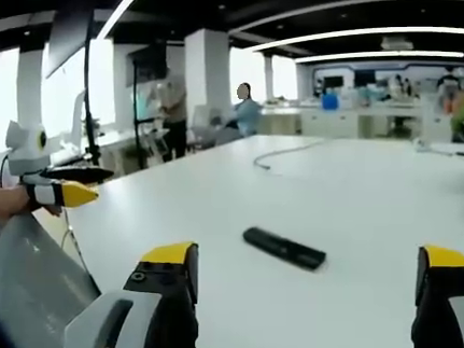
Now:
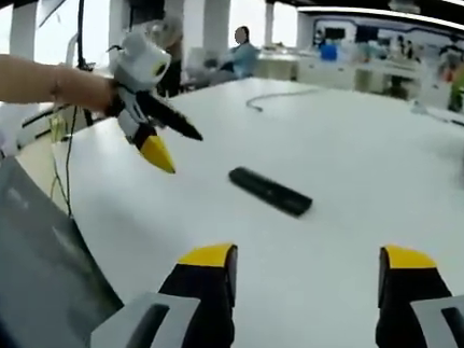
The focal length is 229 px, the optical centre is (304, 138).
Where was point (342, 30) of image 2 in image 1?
[341, 77]
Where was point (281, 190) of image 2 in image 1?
[294, 246]
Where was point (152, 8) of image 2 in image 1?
[154, 66]
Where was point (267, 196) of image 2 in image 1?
[282, 254]
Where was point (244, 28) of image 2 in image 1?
[246, 84]
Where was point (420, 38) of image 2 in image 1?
[416, 73]
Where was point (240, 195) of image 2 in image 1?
[255, 254]
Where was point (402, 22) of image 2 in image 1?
[396, 60]
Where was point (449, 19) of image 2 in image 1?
[442, 49]
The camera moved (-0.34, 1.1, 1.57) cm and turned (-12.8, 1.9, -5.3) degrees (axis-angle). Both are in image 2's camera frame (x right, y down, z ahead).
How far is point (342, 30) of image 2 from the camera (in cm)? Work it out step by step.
Match in image 1: (341, 77)
Lens distortion: too large to triangulate
Estimated depth: about 515.5 cm
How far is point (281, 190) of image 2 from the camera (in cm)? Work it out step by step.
Match in image 1: (294, 246)
Lens distortion: too large to triangulate
Estimated depth: about 33.3 cm
